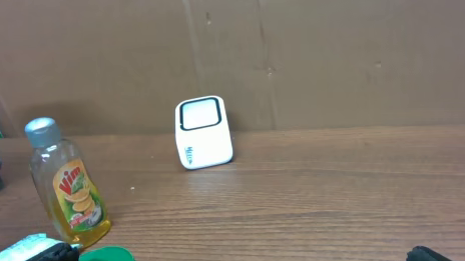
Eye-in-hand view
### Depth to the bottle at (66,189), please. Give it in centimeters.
38 centimeters.

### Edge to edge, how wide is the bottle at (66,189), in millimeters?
63 millimeters.

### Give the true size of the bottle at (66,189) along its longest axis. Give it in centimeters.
17 centimeters.

